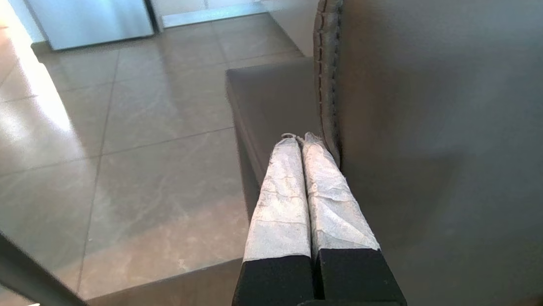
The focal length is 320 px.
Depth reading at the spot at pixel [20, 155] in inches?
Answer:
46.9 inches
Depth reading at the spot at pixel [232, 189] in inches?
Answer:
41.3 inches
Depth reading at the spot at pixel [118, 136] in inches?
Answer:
49.7 inches
